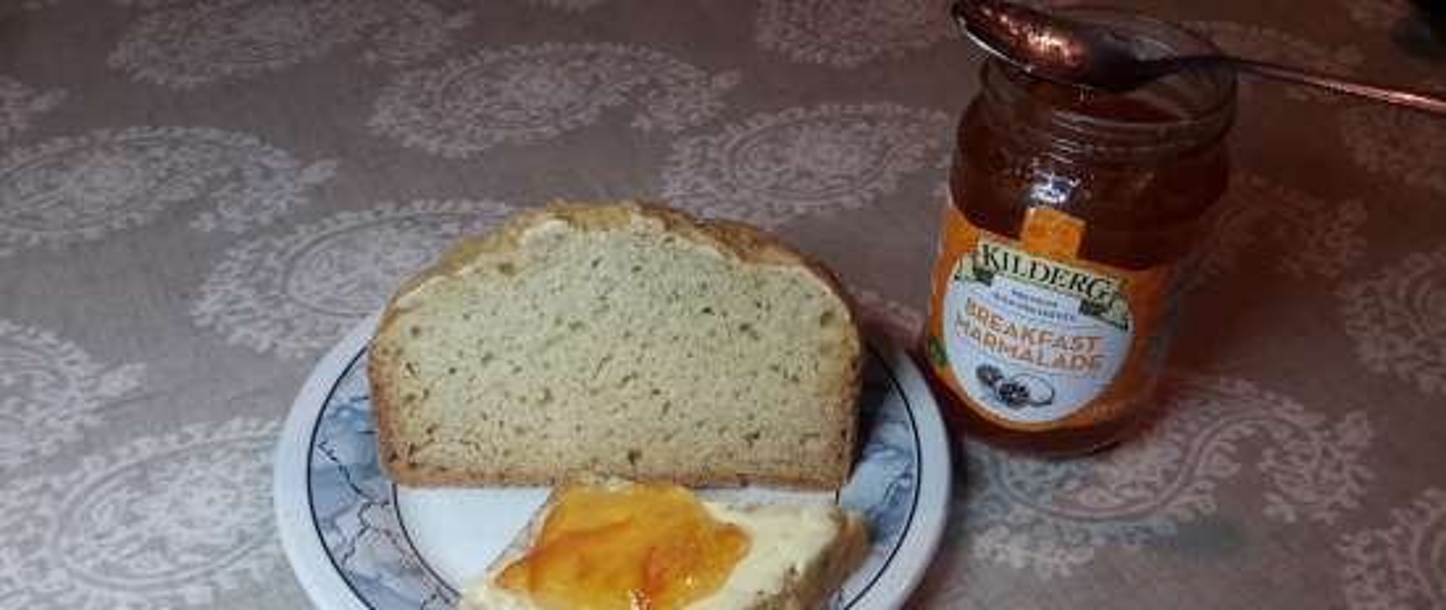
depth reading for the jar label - 513 mm.
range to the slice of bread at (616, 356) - 539 mm.
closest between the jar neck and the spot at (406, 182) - The jar neck.
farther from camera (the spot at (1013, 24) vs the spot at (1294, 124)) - The spot at (1294, 124).
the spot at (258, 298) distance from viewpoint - 624 mm.
